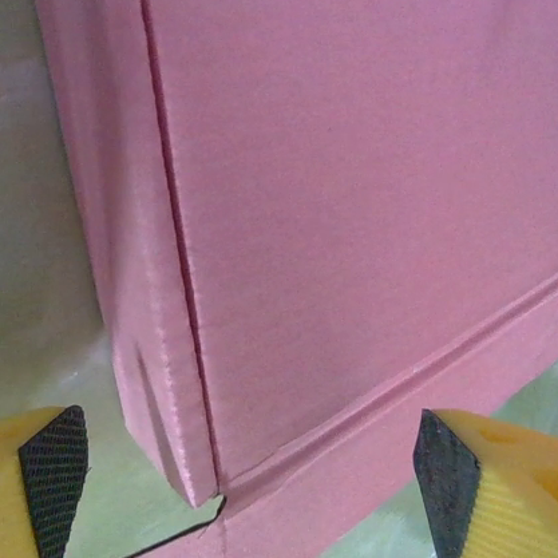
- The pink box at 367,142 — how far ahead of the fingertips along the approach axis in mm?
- 18 millimetres.
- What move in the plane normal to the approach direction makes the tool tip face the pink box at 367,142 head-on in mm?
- 20 millimetres to the right, 43 millimetres up.
